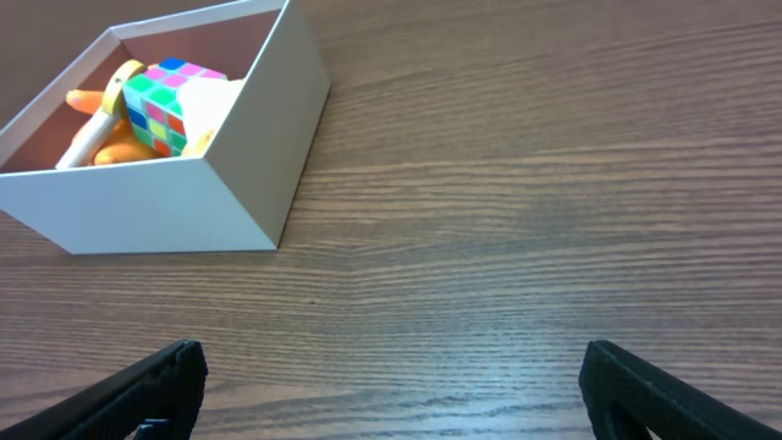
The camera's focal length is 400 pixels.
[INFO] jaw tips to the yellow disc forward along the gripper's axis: 22.8 centimeters
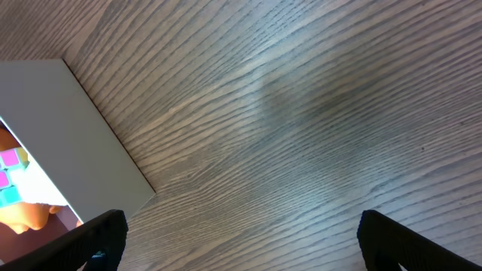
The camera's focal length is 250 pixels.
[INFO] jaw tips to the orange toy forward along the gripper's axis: 14.8 centimeters
